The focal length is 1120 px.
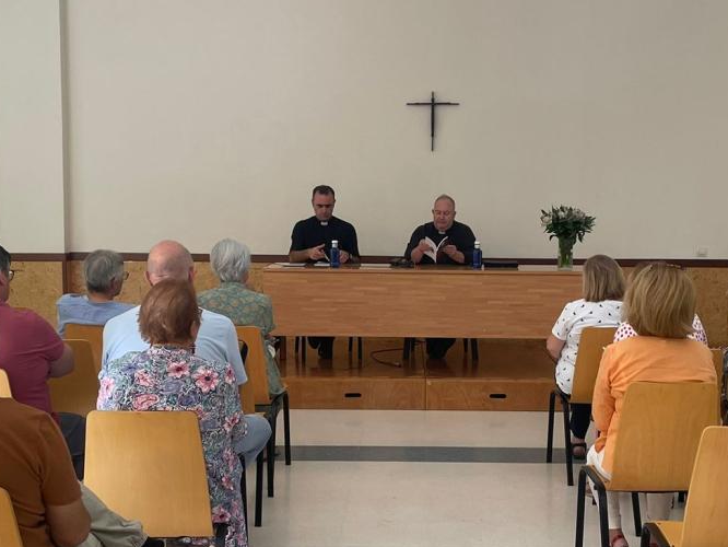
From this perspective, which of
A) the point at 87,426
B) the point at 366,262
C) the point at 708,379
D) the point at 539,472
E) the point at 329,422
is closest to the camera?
the point at 87,426

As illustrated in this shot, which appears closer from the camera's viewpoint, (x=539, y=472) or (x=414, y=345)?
(x=539, y=472)

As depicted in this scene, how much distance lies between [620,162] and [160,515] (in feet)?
21.2

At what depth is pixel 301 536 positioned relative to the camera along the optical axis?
448 cm

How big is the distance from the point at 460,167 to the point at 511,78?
0.81 meters

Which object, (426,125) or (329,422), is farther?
(426,125)

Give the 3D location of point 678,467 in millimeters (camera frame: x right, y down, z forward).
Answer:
(1036, 639, 3636)

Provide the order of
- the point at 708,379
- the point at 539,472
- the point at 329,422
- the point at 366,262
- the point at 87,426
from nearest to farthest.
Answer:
the point at 87,426 → the point at 708,379 → the point at 539,472 → the point at 329,422 → the point at 366,262

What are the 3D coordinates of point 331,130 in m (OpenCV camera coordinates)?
(-0.25, -1.13, 8.99)

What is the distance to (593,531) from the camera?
453cm

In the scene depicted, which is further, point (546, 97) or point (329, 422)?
point (546, 97)

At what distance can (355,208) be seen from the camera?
9.06 metres

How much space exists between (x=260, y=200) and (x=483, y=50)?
2.13 m

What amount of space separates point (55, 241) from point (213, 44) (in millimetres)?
1973

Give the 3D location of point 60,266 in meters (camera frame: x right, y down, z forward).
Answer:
(-2.35, -0.05, 8.81)

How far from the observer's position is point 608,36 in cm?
887

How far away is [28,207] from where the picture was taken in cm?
882

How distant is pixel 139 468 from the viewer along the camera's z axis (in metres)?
3.20

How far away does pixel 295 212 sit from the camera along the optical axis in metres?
9.05

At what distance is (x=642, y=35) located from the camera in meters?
8.85

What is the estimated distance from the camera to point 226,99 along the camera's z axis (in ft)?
29.5

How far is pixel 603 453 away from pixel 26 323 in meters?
2.08

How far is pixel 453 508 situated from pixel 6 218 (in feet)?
17.3
